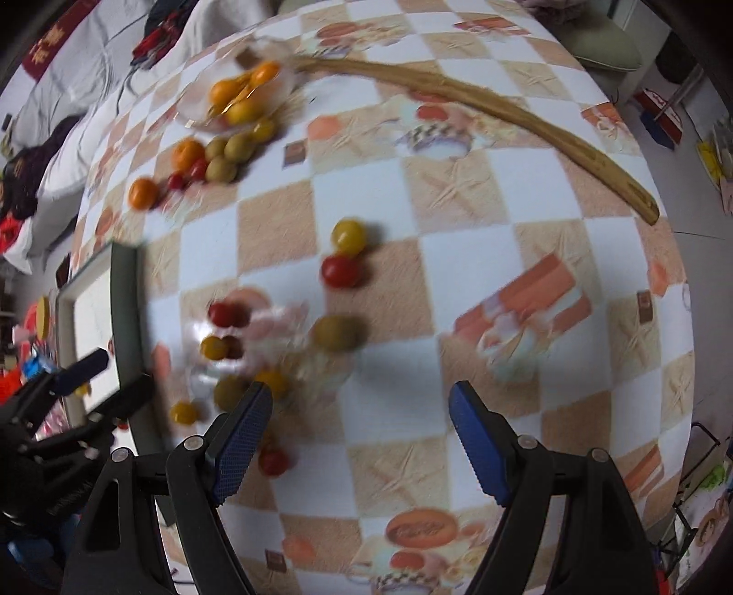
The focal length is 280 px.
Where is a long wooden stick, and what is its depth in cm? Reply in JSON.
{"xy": [504, 115], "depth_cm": 15.9}
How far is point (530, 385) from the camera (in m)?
0.152
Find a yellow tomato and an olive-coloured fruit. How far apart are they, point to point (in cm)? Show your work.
Yellow tomato: pixel (349, 236), depth: about 16.2 cm
Olive-coloured fruit: pixel (337, 333), depth: about 15.9 cm
Gap in the image plane: about 5.7 cm
Depth gap = 16.2 - 15.9 = 0.3 cm
Straight-line distance = sqrt(gap in the image plane^2 + depth gap^2) = sqrt(5.7^2 + 0.3^2) = 5.7 cm
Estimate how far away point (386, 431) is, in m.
0.168
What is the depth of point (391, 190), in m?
0.179
